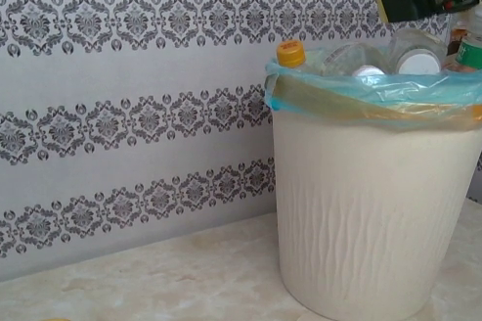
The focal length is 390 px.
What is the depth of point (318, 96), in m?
0.359
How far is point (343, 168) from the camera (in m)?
0.385
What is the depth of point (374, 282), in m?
0.446
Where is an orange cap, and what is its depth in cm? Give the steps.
Pixel: (289, 51)
Edges: (277, 53), (304, 53)
Size in the image = 304 − 277 = 27 px
Physical size ≈ 3.0 cm
Depth = focal length × physical size / size in the image = 390 × 3.0 / 27 = 43.3 cm
